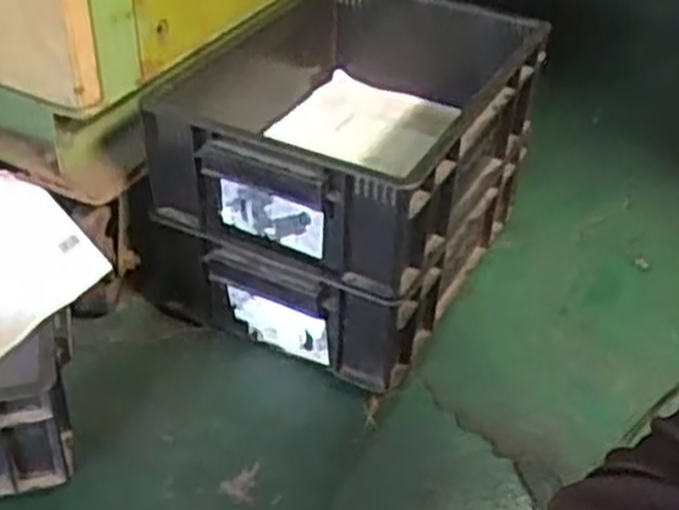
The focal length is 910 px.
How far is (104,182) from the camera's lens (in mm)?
805

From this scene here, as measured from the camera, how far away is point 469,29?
104.8cm

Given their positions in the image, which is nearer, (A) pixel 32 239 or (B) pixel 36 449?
(B) pixel 36 449

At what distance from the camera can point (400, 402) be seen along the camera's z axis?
2.571 ft

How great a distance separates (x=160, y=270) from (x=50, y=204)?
0.129m

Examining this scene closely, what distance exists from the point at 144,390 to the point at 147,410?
26mm

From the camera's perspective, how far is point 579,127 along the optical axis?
1.613 meters

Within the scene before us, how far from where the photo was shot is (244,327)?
83.7 centimetres

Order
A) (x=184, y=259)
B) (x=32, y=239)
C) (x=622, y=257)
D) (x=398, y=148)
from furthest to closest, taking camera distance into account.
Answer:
(x=622, y=257)
(x=398, y=148)
(x=184, y=259)
(x=32, y=239)

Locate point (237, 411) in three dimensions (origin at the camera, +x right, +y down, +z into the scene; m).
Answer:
(-0.087, 0.134, 0.772)

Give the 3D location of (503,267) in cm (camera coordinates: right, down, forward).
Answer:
(17.2, 1.3, 95.1)

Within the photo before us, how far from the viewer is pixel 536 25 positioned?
2.963ft

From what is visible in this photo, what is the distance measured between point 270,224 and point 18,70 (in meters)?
0.234

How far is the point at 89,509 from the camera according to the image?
2.249 ft

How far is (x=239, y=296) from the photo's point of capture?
802 millimetres

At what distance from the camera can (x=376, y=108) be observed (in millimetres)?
976

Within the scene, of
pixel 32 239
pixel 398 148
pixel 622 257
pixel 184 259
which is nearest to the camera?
pixel 32 239

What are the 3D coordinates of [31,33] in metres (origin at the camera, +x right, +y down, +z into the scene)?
(-0.231, -0.166, 0.692)

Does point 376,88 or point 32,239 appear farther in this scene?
point 376,88

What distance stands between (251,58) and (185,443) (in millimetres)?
384

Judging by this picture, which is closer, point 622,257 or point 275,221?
point 275,221

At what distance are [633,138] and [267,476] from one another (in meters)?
1.174

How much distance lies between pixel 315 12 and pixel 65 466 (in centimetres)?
53.7
